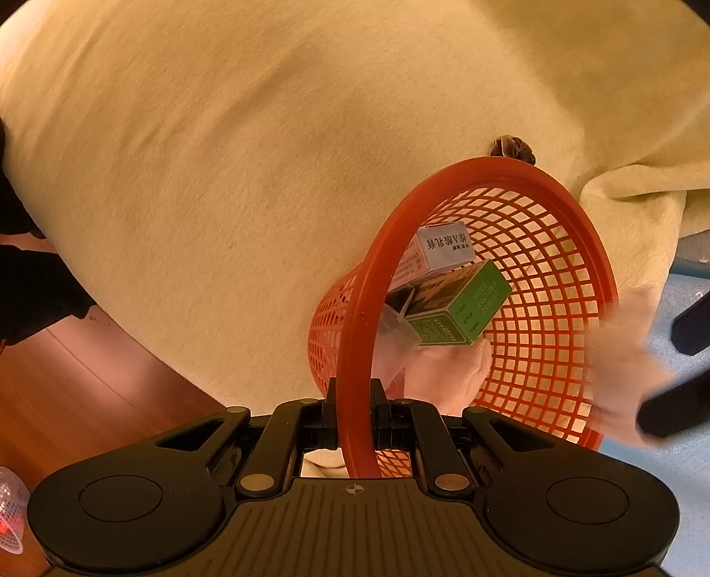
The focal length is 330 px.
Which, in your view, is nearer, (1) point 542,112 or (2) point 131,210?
(2) point 131,210

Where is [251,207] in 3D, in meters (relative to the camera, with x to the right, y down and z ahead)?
(-0.082, -0.080, 0.251)

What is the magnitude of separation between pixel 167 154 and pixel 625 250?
45.6 centimetres

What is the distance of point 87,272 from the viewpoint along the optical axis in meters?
0.22

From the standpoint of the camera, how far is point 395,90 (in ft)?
0.87

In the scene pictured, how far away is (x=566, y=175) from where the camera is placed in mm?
350

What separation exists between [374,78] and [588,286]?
25.5 centimetres

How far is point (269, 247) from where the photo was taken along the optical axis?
26.2 centimetres

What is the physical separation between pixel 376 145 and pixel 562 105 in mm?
286

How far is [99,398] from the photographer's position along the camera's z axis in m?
0.75

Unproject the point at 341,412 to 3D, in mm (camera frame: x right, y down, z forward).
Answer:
(-3, 31, 91)

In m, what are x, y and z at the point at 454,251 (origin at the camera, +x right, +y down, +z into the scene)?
(0.053, -0.029, 0.165)

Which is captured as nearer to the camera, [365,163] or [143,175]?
[143,175]

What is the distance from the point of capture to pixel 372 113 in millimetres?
264

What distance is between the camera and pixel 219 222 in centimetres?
24.5

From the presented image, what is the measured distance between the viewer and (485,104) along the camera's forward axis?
294mm

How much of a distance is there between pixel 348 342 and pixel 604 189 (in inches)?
17.33

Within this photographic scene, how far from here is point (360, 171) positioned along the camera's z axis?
0.27m

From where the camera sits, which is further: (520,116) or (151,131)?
(520,116)

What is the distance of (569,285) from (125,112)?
36.3 centimetres

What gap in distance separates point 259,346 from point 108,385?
0.82 meters
